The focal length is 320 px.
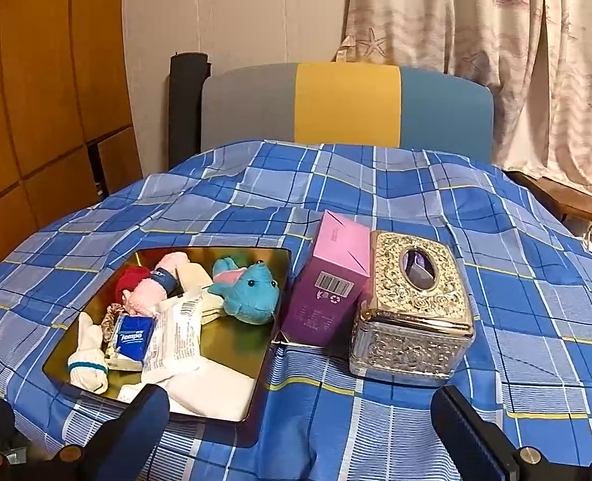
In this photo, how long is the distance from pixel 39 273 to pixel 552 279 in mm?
1108

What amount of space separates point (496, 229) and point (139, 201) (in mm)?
943

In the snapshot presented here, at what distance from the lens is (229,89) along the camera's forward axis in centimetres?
112.1

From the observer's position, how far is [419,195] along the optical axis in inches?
30.80

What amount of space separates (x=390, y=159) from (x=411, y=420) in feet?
2.83

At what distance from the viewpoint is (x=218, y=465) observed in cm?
23.2

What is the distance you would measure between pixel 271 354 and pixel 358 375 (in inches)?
3.89

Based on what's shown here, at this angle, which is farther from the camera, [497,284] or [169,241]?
[169,241]

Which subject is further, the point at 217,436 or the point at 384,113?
the point at 384,113

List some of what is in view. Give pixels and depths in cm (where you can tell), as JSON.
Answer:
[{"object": "chair", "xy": [348, 106], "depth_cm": 105.4}, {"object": "gold tray", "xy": [269, 345]}, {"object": "blue plaid tablecloth", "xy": [405, 427], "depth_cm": 26.0}]

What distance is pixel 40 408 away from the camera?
269 mm

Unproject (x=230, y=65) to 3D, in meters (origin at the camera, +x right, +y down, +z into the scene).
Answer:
(-0.291, -0.812, 1.265)

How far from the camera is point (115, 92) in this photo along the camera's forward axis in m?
1.24

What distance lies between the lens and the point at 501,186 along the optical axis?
77.0cm

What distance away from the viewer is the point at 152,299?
1.285 feet

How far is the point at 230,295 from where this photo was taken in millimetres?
362

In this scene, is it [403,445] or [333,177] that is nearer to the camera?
[403,445]

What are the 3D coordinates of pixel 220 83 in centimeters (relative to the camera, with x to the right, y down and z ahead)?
(-29.4, -63.5, 112.6)
